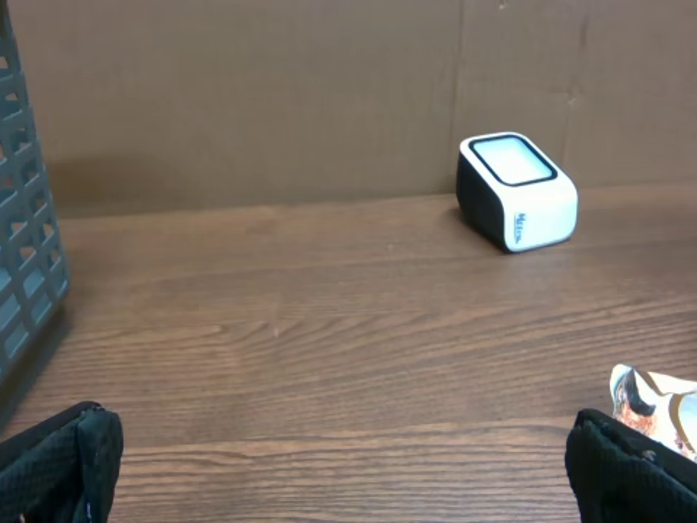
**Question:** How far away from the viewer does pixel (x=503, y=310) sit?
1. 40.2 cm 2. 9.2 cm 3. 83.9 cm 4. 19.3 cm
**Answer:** 1

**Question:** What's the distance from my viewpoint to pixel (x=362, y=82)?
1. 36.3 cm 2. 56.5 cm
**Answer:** 2

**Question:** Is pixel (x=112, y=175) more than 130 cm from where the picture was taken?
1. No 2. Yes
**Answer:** 1

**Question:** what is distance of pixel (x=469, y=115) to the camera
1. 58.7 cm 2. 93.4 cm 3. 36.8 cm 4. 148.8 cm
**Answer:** 1

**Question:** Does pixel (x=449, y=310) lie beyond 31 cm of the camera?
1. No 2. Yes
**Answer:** 2

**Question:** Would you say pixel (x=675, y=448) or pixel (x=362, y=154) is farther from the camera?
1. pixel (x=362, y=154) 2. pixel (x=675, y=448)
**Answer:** 1

